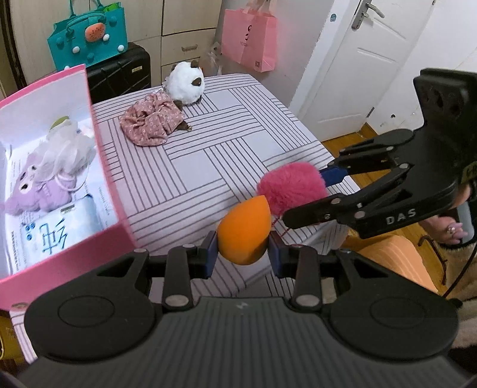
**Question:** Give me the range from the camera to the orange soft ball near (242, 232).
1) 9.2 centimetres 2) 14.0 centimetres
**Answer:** 2

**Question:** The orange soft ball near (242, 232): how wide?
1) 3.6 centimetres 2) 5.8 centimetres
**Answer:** 1

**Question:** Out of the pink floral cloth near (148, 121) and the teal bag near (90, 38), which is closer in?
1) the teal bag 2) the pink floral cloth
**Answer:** 2

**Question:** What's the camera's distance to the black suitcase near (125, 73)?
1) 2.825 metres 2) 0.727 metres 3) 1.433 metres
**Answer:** 2

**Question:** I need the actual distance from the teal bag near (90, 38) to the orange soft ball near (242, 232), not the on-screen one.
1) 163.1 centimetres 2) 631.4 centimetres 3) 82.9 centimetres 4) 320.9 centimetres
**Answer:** 3

